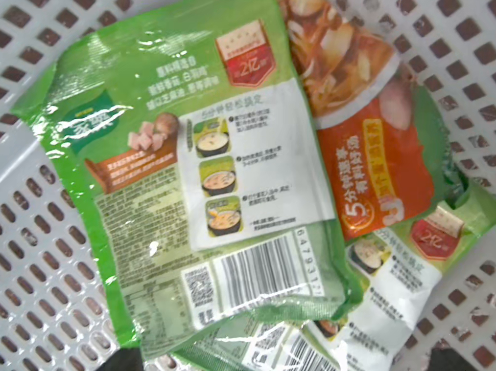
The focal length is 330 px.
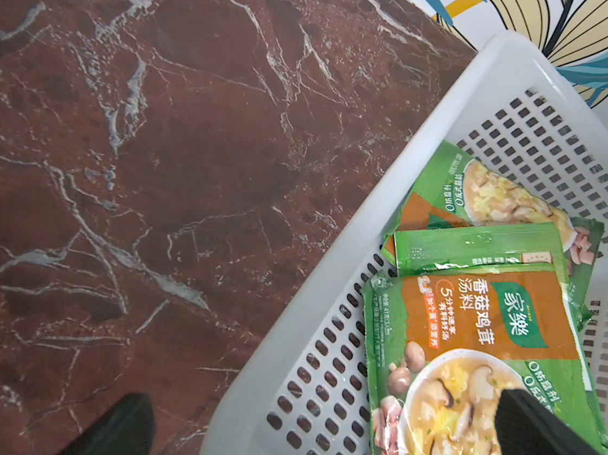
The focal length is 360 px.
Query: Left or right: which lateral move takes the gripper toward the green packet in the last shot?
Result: right
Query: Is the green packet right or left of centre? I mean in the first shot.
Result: left
